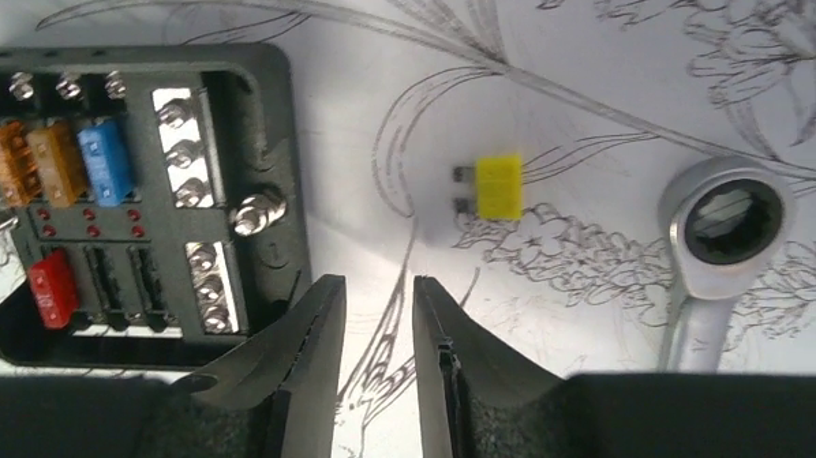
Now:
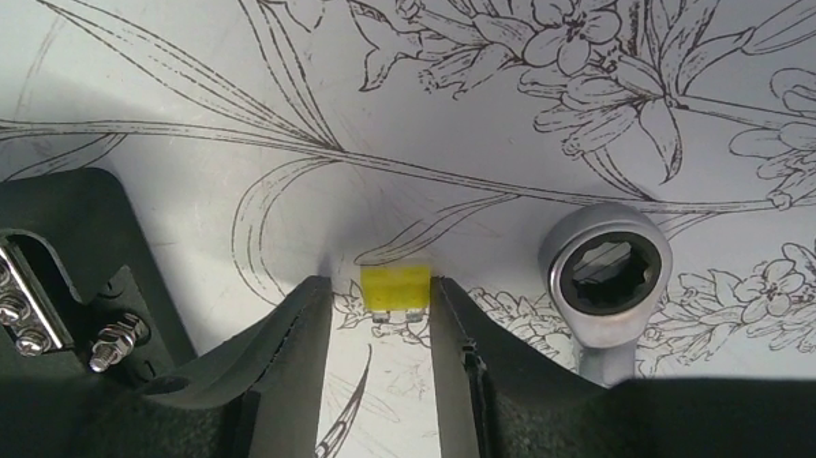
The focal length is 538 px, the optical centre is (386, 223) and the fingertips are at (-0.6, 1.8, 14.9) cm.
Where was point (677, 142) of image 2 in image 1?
out of view
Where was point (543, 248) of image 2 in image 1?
[666, 195]
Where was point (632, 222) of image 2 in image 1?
[763, 174]
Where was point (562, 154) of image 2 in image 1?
[708, 101]
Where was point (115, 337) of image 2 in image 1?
[260, 207]
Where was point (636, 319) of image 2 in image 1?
[746, 274]
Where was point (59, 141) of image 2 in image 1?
[244, 12]
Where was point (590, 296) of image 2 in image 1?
[706, 243]
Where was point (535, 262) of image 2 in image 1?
[655, 207]
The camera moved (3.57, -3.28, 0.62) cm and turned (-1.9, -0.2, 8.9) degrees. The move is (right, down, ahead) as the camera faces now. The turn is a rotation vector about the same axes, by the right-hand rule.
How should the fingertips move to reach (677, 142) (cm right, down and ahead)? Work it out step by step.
In image 1: out of view, so can't triangulate
Depth by eye ≈ 13.2 cm
Right of the camera = (x − centre x) × depth / focal length = (677 − 386) × 13.2 / 538 = 7.1 cm
Down from the camera = (y − centre y) × depth / focal length = (142 − 223) × 13.2 / 538 = -2.0 cm
From the fingertips = (right, down, depth) − fingertips = (7.1, -2.0, 13.2) − (-0.6, 1.8, 14.9) = (7.7, -3.8, -1.7) cm
If I closed now, would that point be between the fingertips? no
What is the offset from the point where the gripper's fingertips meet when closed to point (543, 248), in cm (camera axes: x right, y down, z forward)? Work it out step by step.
In image 1: (666, 195)
Lens distortion: small
Without the rotation = (666, 195) rotated by (1.9, 0.2, -8.9) degrees = (660, 134)
Parallax in x = 660 − 543 = 117 px
Pixels from centre = 660 − 386 = 274 px
Depth = (focal length × move right − pixels from centre × move ahead) / parallax = (538 × 3.57 − 274 × 0.62) / 117 = (1920.66 − 169.88) / 117 = 1750.78 / 117 = 15.0 cm
Right of the camera = (x − centre x) × depth / focal length = (543 − 386) × 15.0 / 538 = 4.4 cm
Down from the camera = (y − centre y) × depth / focal length = (248 − 223) × 15.0 / 538 = 0.7 cm
From the fingertips = (right, down, depth) − fingertips = (4.4, 0.7, 15.0) − (-0.6, 1.8, 14.9) = (5.0, -1.1, 0.1) cm
If I closed now, would that point be between the fingertips? maybe
